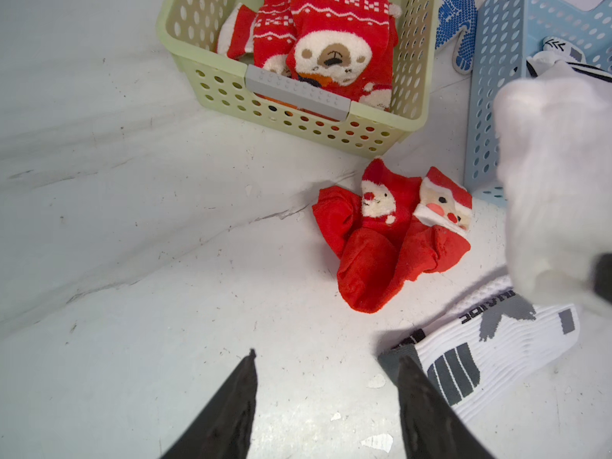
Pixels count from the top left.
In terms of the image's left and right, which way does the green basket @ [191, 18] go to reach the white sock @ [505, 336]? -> right
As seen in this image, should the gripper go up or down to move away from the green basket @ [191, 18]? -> down
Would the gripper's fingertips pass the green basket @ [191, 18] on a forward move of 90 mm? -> no
